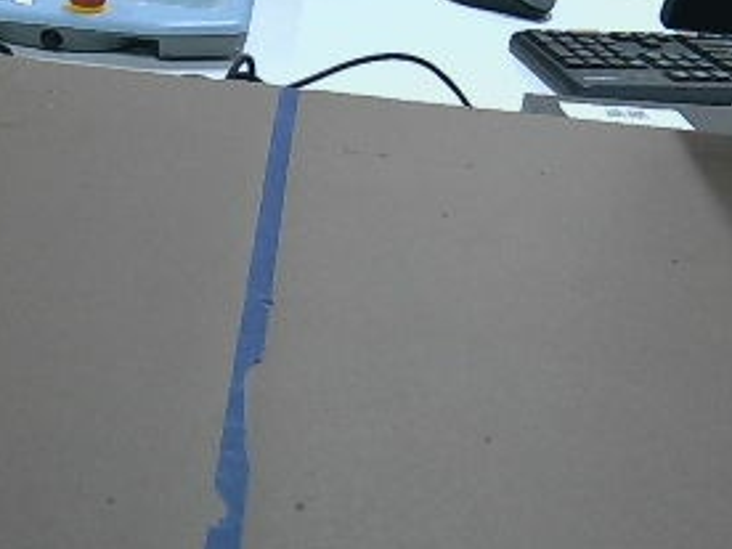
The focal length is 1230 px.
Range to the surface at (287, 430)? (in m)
0.389 m
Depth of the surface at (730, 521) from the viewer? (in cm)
37.8 cm
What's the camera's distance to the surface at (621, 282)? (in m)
0.508 m
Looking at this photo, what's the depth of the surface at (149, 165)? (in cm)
54.9 cm
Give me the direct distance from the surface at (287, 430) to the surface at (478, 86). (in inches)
25.5 in
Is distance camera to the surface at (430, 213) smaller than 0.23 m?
No
